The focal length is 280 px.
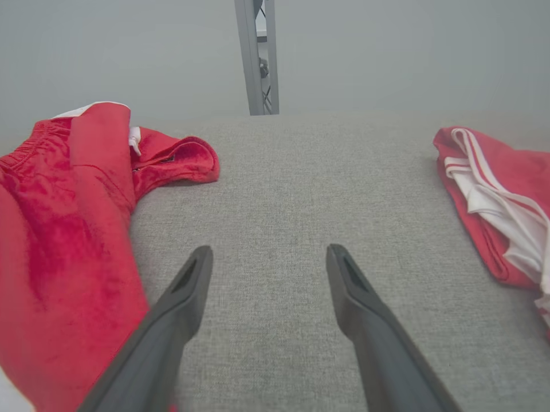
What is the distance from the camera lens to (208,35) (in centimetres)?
56.7

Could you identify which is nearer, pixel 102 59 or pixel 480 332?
pixel 480 332

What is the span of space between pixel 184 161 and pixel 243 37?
0.429 metres

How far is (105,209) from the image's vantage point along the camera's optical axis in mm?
178

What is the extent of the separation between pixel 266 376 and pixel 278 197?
0.126 metres

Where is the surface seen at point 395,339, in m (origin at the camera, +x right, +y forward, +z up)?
(0.028, 0.066, -0.031)

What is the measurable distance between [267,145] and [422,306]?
20.8 cm

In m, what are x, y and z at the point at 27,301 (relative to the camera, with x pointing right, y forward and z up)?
(-0.132, 0.143, -0.051)

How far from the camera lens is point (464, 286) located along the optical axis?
0.521 feet

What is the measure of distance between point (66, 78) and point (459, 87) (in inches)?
34.35

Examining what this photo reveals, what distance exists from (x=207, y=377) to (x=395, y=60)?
0.664 metres

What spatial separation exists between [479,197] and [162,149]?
267mm

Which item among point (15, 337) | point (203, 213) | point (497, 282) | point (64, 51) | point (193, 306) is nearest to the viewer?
point (193, 306)

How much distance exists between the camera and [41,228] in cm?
18.7

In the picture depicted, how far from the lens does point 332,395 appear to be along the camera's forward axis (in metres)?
0.126

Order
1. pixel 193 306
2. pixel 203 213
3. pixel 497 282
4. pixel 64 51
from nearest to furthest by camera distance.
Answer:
pixel 193 306, pixel 497 282, pixel 203 213, pixel 64 51

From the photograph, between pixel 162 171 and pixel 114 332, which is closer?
pixel 114 332

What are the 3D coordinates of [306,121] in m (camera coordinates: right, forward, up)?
(0.039, 0.355, 0.106)

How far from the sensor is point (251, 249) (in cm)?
18.5

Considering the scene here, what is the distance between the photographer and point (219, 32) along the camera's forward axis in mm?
563

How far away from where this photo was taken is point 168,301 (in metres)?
0.077

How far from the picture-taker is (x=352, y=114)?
0.363 m
